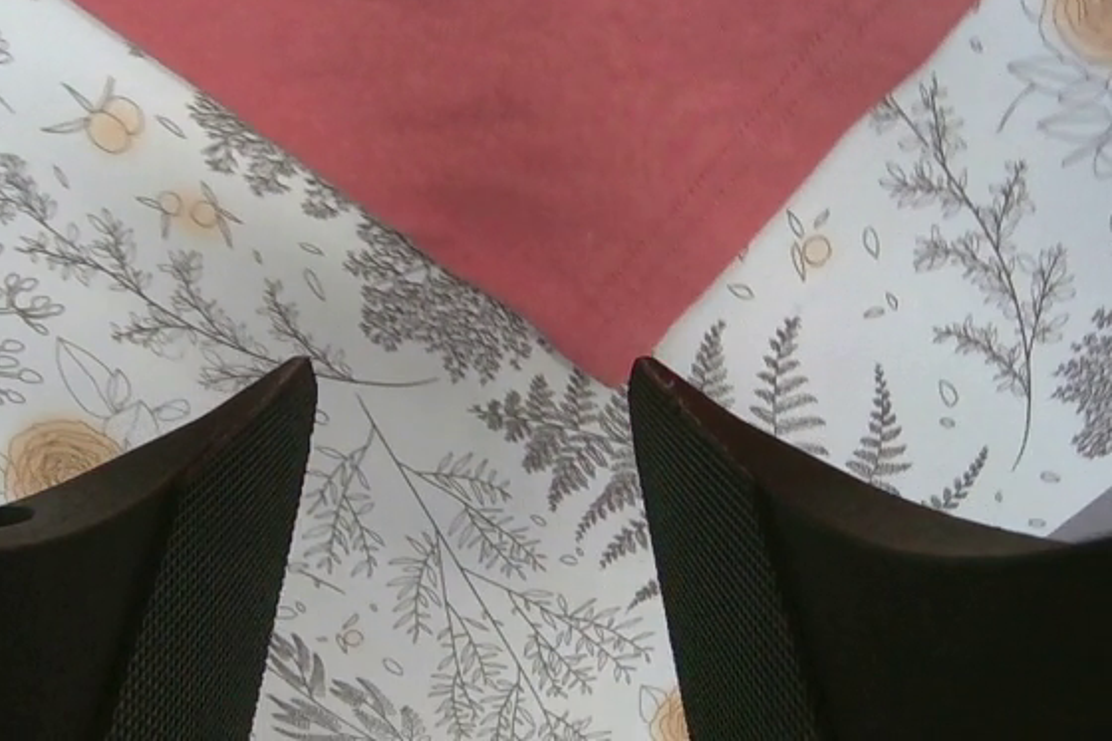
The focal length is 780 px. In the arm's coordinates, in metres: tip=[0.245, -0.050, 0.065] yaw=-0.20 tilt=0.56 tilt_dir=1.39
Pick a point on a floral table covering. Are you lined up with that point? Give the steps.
Floral table covering: at (82, 253)
Going straight down, the gripper lands at: (475, 280)
Error right in the image: about -0.103 m
Error up in the image: about 0.006 m
Image right, in the arm's axes = (cos(yaw), sin(yaw)) = (cos(-0.20), sin(-0.20)) = (0.980, -0.199)
Image up, in the arm's axes = (-sin(yaw), cos(yaw)) = (0.199, 0.980)
Move = error right * image right + error up * image up = -0.103 * (0.980, -0.199) + 0.006 * (0.199, 0.980) = (-0.100, 0.026) m
New position = tip + move = (0.245, -0.050) + (-0.100, 0.026) = (0.145, -0.024) m
Length of the move = sqrt((-0.100)^2 + 0.026^2) = 0.103 m
Lined up (within 0.02 m)? 0.103 >= 0.02, so no
